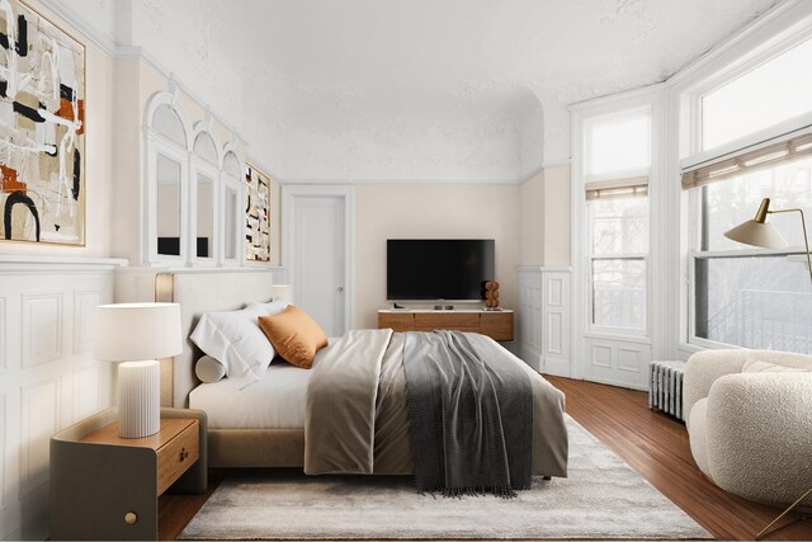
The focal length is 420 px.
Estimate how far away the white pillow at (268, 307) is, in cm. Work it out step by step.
Edge pixels: (246, 309), (290, 302)
Actual size ≈ 34.4 cm
Apparent size = √((290 - 246)² + (309 - 302)²) = 45 px
Distance from the camera = focal length · actual size / apparent size = 420 · 34.4 / 45 = 321.1 cm
